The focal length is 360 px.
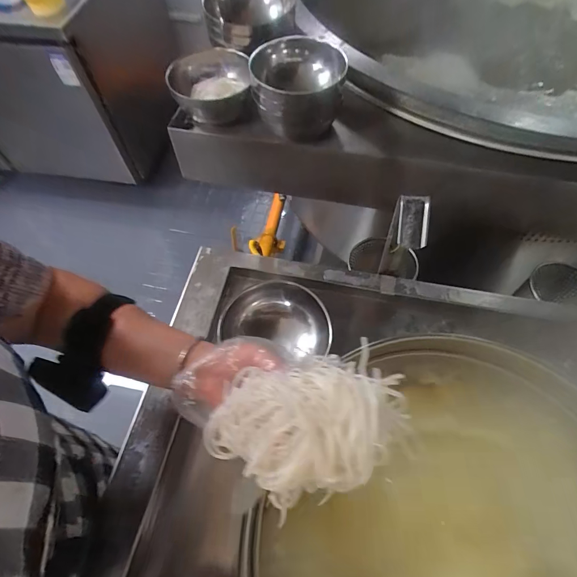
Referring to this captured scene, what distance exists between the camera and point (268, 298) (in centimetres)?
54.6

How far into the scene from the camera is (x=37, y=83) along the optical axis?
1107mm

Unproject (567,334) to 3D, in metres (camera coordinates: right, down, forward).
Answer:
(0.455, 0.075, 0.594)

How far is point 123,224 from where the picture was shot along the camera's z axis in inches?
60.90

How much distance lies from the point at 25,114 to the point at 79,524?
52.75 inches

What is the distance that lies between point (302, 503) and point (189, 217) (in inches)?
49.86

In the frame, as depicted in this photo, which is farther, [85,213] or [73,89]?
[85,213]

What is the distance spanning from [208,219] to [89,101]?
57.5 centimetres

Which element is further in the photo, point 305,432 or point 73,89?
point 73,89

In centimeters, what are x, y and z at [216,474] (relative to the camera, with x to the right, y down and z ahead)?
(-10.1, 25.9, 50.9)

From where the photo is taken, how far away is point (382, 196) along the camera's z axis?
26.77 inches

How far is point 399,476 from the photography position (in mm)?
548

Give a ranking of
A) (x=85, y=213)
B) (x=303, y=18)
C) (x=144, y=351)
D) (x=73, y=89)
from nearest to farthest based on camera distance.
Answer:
1. (x=144, y=351)
2. (x=303, y=18)
3. (x=73, y=89)
4. (x=85, y=213)

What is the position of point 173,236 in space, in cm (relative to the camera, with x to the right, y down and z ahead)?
(-49.0, -22.1, 155.5)

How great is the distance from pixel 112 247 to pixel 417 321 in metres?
1.371

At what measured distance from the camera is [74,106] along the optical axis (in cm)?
117.6

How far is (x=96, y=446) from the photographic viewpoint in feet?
1.783

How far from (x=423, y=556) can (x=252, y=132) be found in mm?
689

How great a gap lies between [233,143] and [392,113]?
29.7 cm

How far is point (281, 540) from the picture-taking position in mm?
505

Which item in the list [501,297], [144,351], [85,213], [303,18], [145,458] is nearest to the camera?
[144,351]

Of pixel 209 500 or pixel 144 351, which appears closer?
pixel 144 351

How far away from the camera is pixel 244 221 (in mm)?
1554
